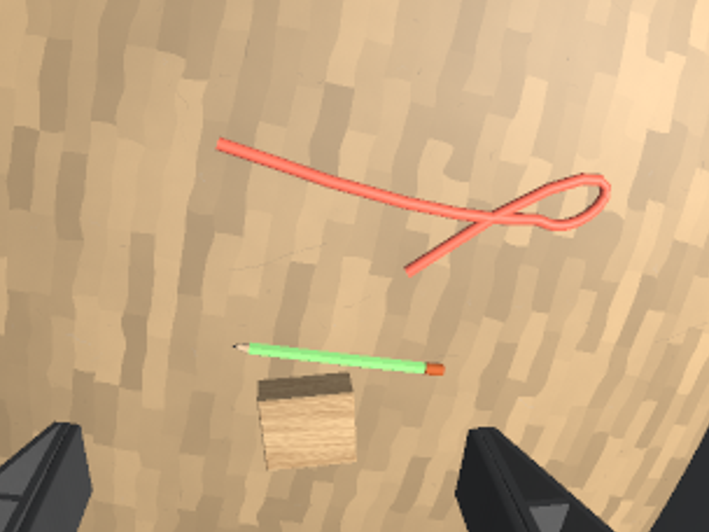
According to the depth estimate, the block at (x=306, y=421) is 0.322 meters from the camera.
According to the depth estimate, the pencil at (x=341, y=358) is 0.332 meters from the camera.
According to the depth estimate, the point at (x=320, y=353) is 0.331 meters from the camera.
